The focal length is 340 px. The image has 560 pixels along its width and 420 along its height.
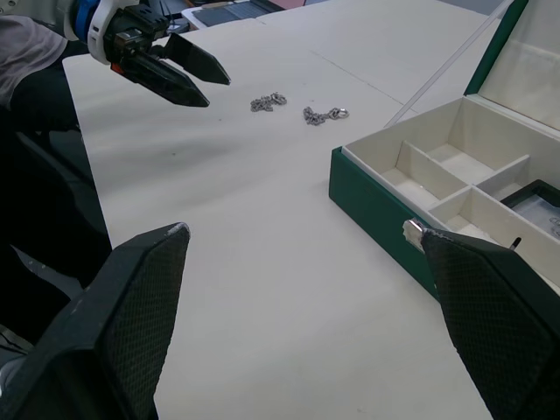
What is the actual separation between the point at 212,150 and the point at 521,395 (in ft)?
1.229

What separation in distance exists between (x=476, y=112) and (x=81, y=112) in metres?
0.504

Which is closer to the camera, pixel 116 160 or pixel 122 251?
pixel 122 251

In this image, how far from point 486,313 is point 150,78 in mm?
307

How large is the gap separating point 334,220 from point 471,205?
0.116m

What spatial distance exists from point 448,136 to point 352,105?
0.134 m

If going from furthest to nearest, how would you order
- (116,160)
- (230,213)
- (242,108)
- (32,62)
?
(32,62) > (242,108) > (116,160) > (230,213)

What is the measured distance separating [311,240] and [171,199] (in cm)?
15.0

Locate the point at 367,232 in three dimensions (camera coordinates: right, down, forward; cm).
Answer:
(7.6, 2.0, 30.1)

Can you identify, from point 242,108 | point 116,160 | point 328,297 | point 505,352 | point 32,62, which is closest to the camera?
point 505,352

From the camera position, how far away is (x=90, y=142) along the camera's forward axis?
43.0cm

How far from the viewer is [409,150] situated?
330 mm

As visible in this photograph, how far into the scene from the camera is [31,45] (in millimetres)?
1070

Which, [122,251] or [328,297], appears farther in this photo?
[328,297]

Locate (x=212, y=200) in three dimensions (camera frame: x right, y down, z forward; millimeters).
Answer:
(-69, -8, 343)

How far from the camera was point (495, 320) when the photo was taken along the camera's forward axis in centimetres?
7.0

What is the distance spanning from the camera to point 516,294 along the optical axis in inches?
2.55

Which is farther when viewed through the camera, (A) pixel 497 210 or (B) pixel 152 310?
(A) pixel 497 210

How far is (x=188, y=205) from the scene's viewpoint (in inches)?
13.38

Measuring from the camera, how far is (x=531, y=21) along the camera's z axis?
0.990 ft

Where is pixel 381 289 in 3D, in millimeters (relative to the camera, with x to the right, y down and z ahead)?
(77, 62, 263)

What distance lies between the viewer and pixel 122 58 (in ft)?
0.951

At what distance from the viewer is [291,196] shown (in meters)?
0.341
